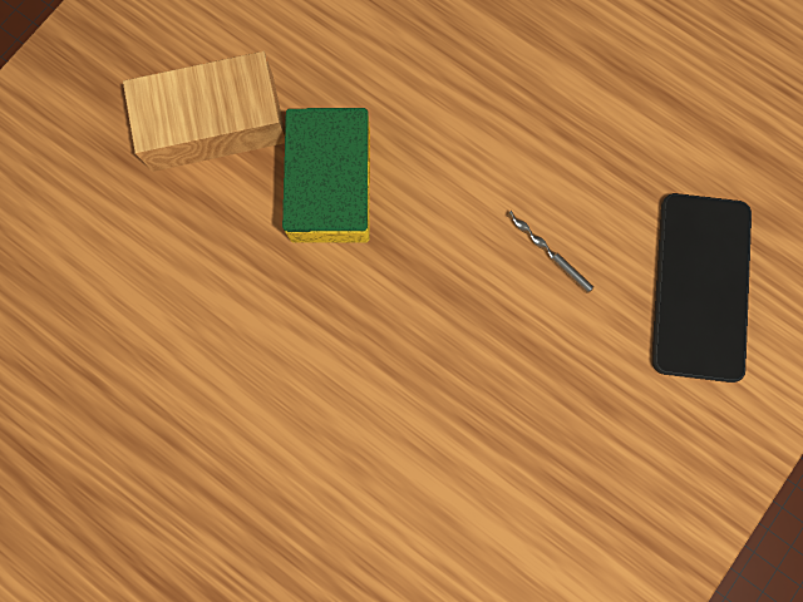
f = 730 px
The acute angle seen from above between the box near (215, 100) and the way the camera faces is 78 deg.
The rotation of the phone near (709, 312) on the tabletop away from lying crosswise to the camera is 83 deg.
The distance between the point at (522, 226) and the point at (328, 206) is 161 millimeters.
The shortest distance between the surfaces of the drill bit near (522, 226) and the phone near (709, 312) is 51 millimeters.
